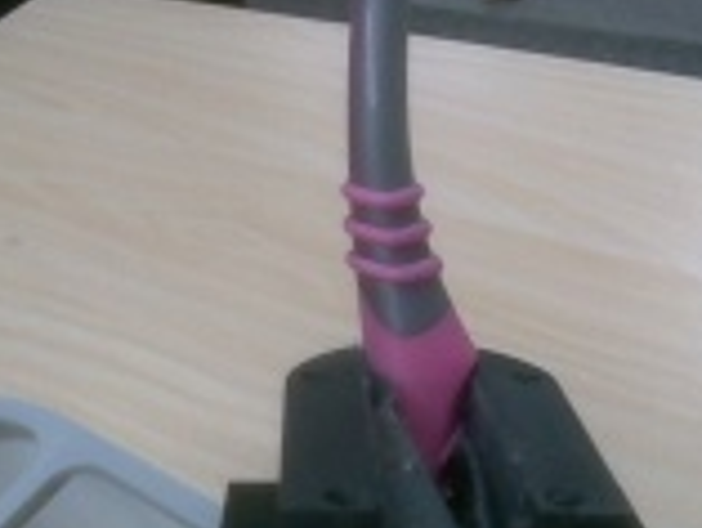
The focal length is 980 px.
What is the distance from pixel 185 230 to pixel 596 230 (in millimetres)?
169

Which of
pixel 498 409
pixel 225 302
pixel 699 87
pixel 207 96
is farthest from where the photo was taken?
pixel 207 96

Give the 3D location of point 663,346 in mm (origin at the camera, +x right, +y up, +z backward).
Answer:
(103, -28, -323)

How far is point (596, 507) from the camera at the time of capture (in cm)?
7.4

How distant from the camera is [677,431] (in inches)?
11.68

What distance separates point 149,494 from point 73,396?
19.4 cm

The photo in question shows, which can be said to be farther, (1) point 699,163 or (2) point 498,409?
(1) point 699,163

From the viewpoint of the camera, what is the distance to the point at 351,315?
36.0 centimetres

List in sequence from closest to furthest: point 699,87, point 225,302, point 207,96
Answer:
point 225,302 → point 699,87 → point 207,96

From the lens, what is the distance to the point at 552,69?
0.460 m

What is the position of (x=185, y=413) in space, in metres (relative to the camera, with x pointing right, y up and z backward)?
(-0.058, -0.053, -0.337)

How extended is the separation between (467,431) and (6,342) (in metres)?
0.325

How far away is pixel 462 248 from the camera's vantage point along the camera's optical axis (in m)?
0.378

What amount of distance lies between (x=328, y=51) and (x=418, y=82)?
0.203 feet

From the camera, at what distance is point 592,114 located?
427mm

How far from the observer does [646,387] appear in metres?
0.312

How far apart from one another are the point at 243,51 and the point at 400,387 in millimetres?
452

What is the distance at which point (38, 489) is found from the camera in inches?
6.98

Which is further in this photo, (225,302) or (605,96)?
(605,96)

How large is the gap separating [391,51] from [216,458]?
0.246 meters

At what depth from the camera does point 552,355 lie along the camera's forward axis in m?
0.328

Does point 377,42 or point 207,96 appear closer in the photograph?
point 377,42

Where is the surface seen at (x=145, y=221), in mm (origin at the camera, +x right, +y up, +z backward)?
(-90, 18, -428)
